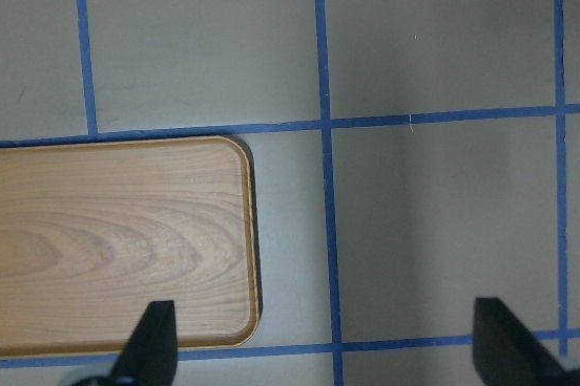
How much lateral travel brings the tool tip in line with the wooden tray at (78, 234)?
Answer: It's 22.9 cm left.
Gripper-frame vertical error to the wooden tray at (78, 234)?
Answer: Move 8.4 cm down.
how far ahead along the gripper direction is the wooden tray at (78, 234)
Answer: It's 34.7 cm.
